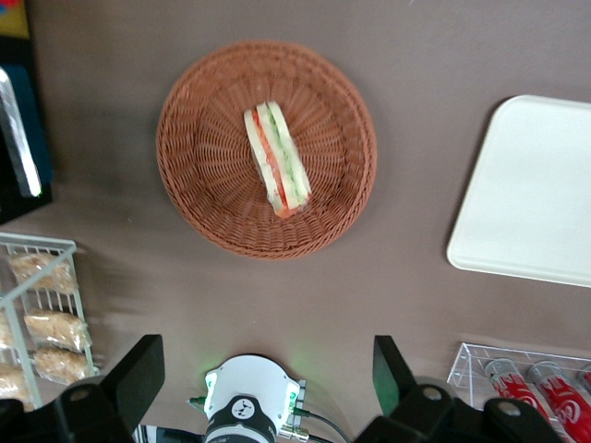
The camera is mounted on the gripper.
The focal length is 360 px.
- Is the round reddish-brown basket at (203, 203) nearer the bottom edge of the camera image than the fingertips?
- no
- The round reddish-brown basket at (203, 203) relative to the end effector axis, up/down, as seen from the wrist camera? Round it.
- up by 2cm
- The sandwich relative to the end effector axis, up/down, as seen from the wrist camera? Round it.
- up by 9cm
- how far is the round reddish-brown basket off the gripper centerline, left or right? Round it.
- left by 13cm
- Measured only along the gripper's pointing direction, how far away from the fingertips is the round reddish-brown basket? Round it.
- 39cm
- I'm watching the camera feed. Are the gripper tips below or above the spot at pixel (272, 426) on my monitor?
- above
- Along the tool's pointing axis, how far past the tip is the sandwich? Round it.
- 29cm
